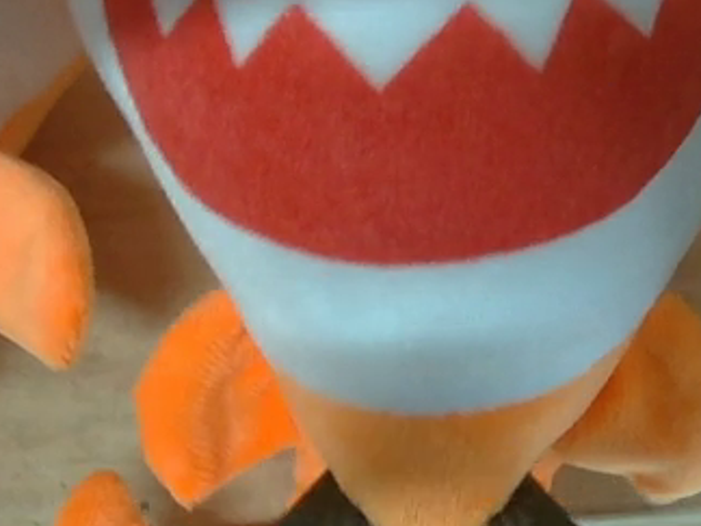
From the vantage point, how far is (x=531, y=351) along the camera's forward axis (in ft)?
0.306

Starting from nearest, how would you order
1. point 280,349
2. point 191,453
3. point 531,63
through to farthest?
point 531,63 → point 280,349 → point 191,453

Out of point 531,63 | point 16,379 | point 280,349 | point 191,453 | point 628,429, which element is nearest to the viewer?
point 531,63

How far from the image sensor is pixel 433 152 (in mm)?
82

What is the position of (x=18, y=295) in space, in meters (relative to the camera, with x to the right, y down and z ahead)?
(-0.067, 0.007, 0.179)

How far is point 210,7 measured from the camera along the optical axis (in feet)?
0.272

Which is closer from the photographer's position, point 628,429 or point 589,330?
point 589,330

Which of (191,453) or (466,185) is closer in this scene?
(466,185)

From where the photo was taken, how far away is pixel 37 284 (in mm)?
177

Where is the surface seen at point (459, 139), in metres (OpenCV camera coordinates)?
(0.010, -0.012, 0.082)

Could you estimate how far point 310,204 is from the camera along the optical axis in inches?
3.39

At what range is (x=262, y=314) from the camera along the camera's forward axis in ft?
0.322

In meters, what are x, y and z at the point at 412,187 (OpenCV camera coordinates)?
(0.006, -0.007, 0.084)

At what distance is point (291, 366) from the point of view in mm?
102

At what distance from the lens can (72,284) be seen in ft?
0.580

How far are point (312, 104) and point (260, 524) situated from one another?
12.5cm

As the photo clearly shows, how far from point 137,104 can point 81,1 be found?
12mm

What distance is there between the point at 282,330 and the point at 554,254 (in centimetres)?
3.2

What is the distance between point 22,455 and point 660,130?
166mm

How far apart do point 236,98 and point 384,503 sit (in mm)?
53

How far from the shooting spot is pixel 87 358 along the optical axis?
0.206 meters

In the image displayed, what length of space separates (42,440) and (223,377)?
0.077m
